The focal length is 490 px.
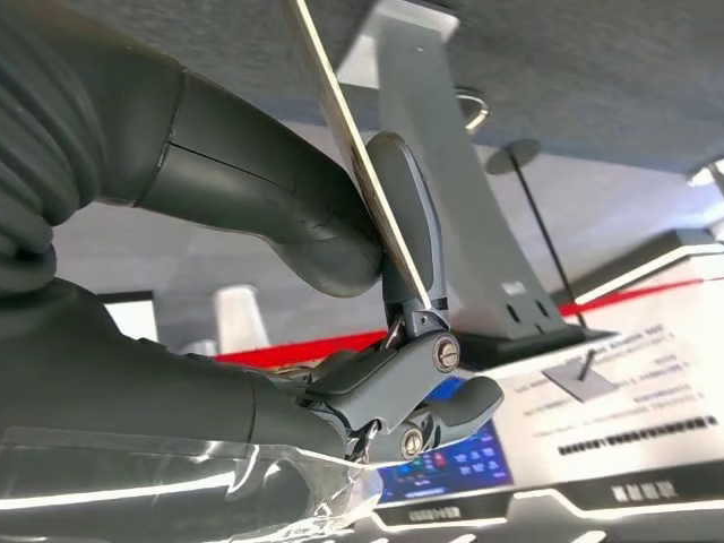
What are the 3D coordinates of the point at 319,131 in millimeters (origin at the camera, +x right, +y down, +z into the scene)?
(-130, -439, 1549)

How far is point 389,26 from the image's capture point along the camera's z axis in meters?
1.19

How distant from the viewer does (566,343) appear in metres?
0.91

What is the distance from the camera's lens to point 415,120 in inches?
44.73

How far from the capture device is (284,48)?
1.24 metres

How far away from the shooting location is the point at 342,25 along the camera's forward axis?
119.5cm

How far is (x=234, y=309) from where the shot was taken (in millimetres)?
2339

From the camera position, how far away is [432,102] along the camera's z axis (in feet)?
3.85

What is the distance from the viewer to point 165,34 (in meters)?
1.14

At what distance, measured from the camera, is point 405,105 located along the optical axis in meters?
1.14

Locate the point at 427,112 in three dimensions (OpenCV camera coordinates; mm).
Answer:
(157, -378, 1155)
